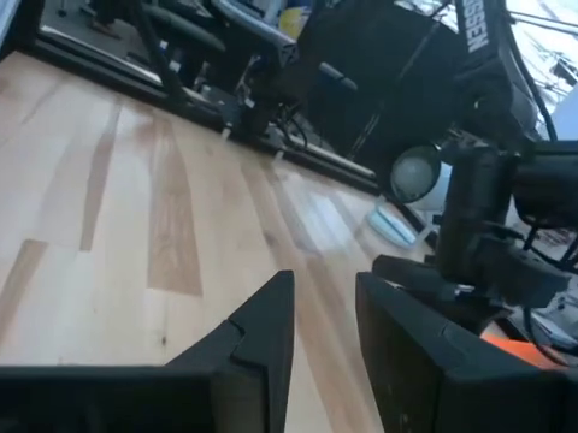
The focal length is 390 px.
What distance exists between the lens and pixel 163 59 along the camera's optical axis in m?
0.590

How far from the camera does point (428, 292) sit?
0.327 meters

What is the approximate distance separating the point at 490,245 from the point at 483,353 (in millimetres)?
315

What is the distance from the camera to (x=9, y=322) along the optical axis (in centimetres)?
22.2

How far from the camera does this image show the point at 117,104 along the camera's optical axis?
1.809ft

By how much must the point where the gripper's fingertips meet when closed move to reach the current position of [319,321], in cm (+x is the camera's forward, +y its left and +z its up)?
(26.7, -1.9, -8.2)

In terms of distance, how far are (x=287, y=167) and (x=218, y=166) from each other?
177 millimetres

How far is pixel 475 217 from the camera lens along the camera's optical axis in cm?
35.1

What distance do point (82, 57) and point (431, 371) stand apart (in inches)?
26.28

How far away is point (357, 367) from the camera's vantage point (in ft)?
1.146

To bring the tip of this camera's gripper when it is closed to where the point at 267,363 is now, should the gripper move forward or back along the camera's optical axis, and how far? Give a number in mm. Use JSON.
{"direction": "back", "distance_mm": 48}

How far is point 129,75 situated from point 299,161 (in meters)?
0.324

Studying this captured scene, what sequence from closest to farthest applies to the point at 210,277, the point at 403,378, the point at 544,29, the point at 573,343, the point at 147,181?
the point at 403,378 < the point at 210,277 < the point at 147,181 < the point at 573,343 < the point at 544,29

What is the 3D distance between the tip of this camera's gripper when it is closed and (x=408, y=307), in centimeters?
3.1

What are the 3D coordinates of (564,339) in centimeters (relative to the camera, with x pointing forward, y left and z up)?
(295.5, -210.1, -94.3)

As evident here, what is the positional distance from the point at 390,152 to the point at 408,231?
0.521 ft

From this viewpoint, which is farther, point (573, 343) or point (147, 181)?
point (573, 343)

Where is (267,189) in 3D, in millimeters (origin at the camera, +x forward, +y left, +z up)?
(577, 31, 40)

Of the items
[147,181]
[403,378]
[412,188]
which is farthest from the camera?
[412,188]

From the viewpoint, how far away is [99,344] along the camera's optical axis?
0.240 metres

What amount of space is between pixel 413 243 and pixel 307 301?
0.345 meters

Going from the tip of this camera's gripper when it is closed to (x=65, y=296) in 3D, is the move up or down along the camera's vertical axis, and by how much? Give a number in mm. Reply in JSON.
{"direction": "down", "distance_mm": 33}

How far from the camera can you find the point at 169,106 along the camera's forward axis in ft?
2.050

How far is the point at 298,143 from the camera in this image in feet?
2.493

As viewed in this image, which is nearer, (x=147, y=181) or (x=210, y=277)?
(x=210, y=277)

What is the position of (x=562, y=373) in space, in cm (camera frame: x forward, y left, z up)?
(3.6, -2.6, -1.5)

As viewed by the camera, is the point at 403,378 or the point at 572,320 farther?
the point at 572,320
